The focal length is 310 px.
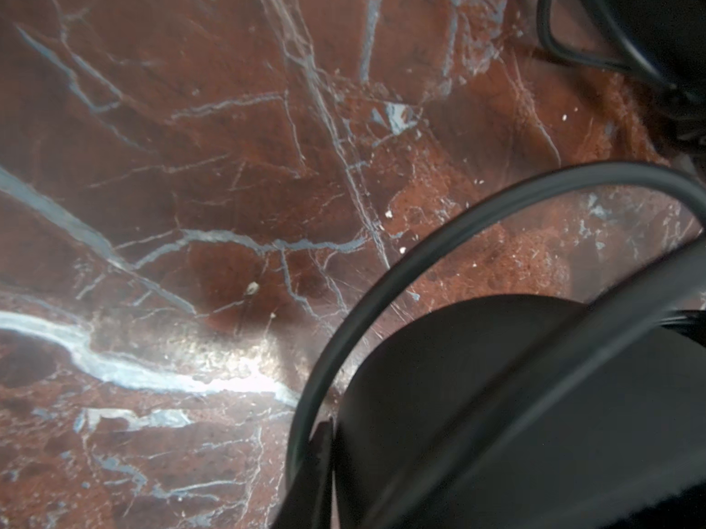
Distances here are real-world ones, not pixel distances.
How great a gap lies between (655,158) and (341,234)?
165mm

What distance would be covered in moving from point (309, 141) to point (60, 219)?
0.259 feet

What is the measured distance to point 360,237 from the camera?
0.121 m

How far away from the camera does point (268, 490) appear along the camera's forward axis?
0.141m

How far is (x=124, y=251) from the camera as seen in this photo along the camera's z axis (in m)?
0.099

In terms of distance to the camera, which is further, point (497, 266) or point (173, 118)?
point (497, 266)

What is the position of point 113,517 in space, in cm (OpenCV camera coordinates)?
(-9.6, 9.5, 12.3)

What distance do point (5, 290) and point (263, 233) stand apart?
77 millimetres

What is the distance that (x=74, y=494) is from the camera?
0.116m

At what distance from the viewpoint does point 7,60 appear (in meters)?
0.080

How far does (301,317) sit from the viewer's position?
4.84 inches

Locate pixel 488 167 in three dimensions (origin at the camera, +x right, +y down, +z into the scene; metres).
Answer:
(0.057, -0.038, 0.129)

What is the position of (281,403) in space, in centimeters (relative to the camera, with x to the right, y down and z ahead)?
(-3.1, 5.6, 13.1)

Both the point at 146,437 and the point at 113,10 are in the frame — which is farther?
the point at 146,437

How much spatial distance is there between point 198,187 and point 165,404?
0.256ft

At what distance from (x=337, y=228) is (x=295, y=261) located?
2.0 cm

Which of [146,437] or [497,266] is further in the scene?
[497,266]

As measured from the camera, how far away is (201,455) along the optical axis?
0.416 ft

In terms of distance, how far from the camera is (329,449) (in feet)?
0.261

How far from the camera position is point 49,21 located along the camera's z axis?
80mm

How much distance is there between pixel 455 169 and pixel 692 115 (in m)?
0.077
